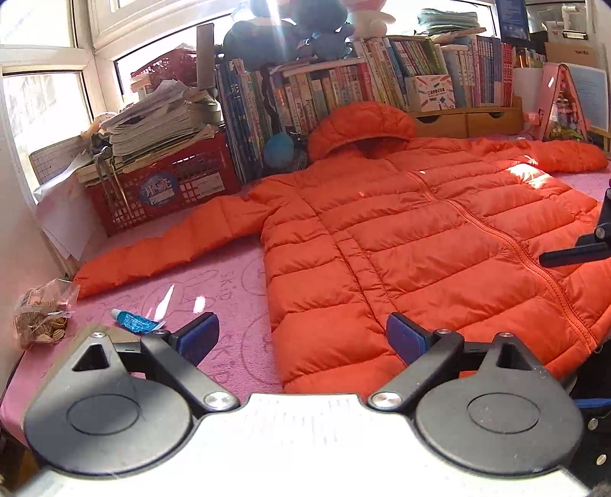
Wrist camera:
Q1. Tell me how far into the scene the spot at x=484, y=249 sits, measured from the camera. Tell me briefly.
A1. Approximately 21.4 cm.

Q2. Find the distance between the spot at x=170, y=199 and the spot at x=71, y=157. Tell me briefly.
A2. Estimated: 30.4 cm.

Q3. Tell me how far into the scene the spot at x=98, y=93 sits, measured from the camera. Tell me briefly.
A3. Close to 60.4 cm.

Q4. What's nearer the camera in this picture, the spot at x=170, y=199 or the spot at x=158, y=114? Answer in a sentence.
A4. The spot at x=158, y=114 sits closer.

